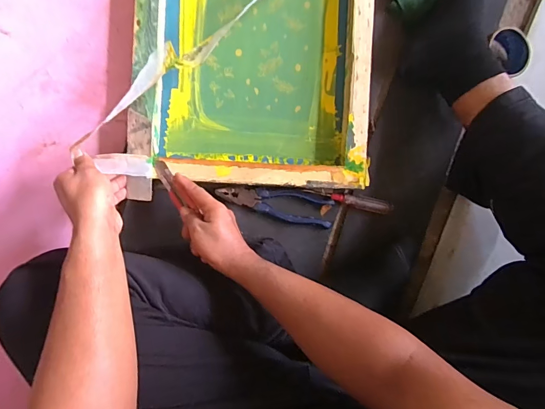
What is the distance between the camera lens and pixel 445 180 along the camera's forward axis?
61.7 cm

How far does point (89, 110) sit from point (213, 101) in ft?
0.655

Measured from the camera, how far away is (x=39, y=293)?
45.8 centimetres

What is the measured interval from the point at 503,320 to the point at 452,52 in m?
0.403

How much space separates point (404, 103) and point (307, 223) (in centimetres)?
26.3

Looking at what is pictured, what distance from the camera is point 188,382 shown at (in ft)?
1.541

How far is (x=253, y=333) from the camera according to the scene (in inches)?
20.50

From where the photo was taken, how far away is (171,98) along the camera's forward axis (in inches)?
23.65

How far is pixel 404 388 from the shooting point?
34.4cm

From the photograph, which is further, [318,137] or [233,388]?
[318,137]

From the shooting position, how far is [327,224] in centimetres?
60.6

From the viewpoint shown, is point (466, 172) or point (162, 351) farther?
point (466, 172)

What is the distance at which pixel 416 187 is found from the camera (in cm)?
63.5

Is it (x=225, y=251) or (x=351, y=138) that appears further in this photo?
(x=351, y=138)

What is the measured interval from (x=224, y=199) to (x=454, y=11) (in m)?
0.462

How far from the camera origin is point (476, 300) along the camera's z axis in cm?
50.6

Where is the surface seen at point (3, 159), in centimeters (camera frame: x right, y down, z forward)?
(-41.5, -6.9, 57.5)

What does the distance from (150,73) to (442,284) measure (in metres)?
0.585

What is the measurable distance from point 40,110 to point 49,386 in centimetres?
43.1

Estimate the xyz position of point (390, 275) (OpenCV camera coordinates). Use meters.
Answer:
(0.195, 0.117, 0.594)

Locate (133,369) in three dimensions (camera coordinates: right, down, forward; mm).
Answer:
(-151, 180, 403)
